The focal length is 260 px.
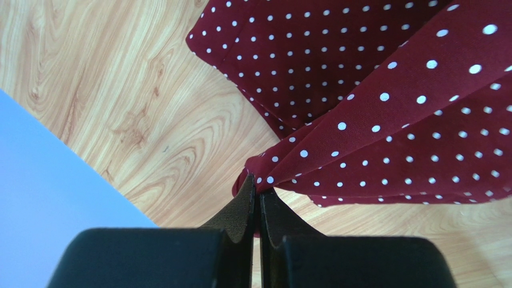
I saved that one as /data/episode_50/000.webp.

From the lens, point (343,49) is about seven inches away.
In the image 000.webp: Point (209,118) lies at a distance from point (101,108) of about five inches.
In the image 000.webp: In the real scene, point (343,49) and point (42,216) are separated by fifteen inches, point to point.
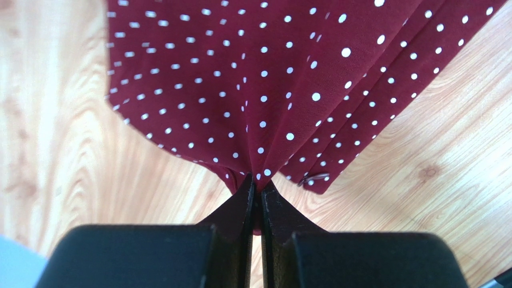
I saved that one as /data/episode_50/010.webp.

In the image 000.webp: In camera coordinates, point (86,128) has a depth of twelve inches.
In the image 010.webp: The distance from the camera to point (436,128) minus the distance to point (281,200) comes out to three inches.
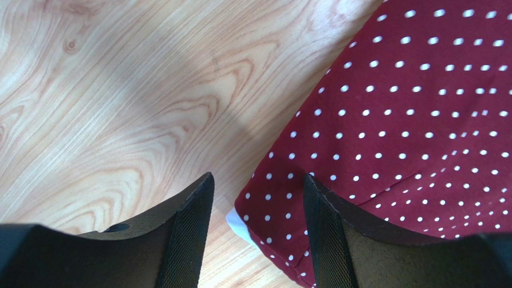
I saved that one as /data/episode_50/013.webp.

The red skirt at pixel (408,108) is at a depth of six inches.
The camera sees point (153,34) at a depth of five inches.
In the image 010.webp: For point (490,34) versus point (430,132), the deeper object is point (430,132).
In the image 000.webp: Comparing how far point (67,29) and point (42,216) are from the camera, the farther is point (42,216).
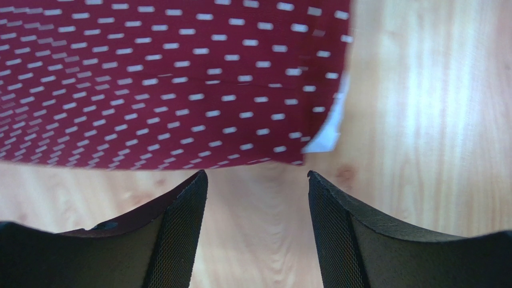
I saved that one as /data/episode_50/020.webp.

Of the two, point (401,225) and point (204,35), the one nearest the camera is point (401,225).
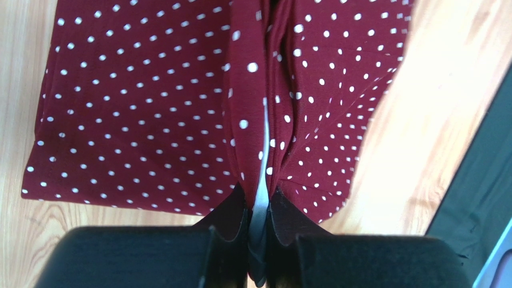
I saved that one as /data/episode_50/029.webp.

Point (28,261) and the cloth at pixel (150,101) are seven inches apart.
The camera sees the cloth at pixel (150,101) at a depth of eight inches.
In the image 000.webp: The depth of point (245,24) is eight inches.
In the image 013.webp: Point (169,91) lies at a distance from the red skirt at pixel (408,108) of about six inches.
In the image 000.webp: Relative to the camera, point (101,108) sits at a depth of eleven inches.
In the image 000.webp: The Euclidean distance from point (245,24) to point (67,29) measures seven inches.
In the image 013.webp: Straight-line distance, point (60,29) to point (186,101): three inches.
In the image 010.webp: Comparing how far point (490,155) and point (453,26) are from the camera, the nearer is point (453,26).
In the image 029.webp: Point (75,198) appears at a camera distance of seven inches.
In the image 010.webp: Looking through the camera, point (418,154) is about eight inches away.
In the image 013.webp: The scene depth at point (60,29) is five inches.
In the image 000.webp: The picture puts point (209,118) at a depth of ten inches.
